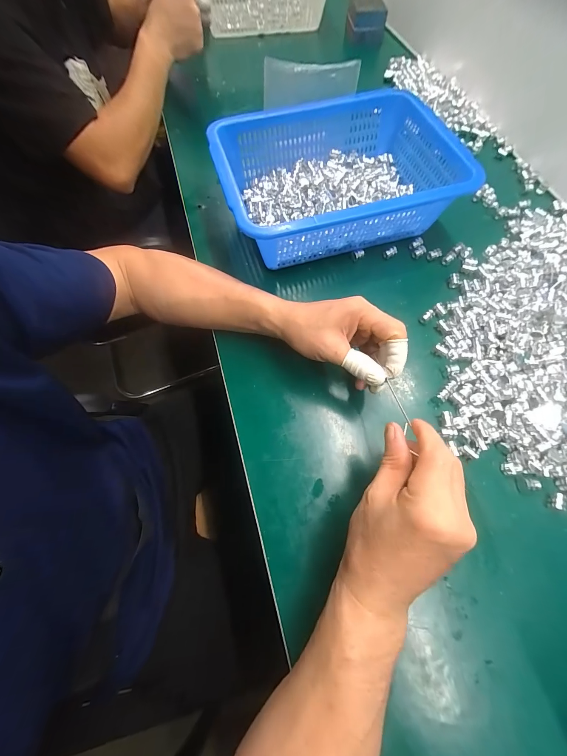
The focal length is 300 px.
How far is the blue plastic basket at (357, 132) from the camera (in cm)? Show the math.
Opposite edges: (229, 210), (470, 152)
True size ≈ 34.1 cm
Apparent size = √((470 - 229)² + (210 - 152)²) = 248 px
Distance = focal length × true size / apparent size = 300 × 34.1 / 248 = 41.2 cm
